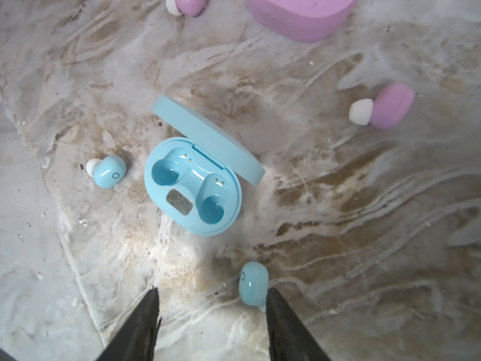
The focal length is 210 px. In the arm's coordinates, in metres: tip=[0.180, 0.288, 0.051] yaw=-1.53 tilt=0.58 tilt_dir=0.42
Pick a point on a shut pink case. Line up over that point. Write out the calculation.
Shut pink case: at (301, 11)
Where the gripper would land: (223, 271)
Gap right in the picture ≈ 0.044 m
Gap up in the picture ≈ 0.125 m
Picture right, in the arm's axes = (cos(yaw), sin(yaw)) = (cos(-1.53), sin(-1.53)) = (0.041, -0.999)
Picture up, in the arm's axes = (-sin(yaw), cos(yaw)) = (0.999, 0.041)
Move = gap right * picture right + gap up * picture up = 0.044 * (0.041, -0.999) + 0.125 * (0.999, 0.041) = (0.127, -0.039) m
Goal = tip + move = (0.180, 0.288) + (0.127, -0.039) = (0.307, 0.249) m
Distance to move = sqrt(0.127^2 + (-0.039)^2) = 0.133 m
Lined up already (within 0.02 m)? 0.133 >= 0.02, so no
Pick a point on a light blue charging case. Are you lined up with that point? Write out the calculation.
Light blue charging case: at (193, 185)
Where the gripper would land: (223, 271)
Gap right in the picture ≈ -0.013 m
Gap up in the picture ≈ 0.049 m
Picture right, in the arm's axes = (cos(yaw), sin(yaw)) = (cos(-1.53), sin(-1.53)) = (0.041, -0.999)
Picture up, in the arm's axes = (-sin(yaw), cos(yaw)) = (0.999, 0.041)
Move = gap right * picture right + gap up * picture up = -0.013 * (0.041, -0.999) + 0.049 * (0.999, 0.041) = (0.048, 0.015) m
Goal = tip + move = (0.180, 0.288) + (0.048, 0.015) = (0.228, 0.303) m
Distance to move = sqrt(0.048^2 + 0.015^2) = 0.050 m
Lined up (within 0.02 m)? 0.050 >= 0.02, so no
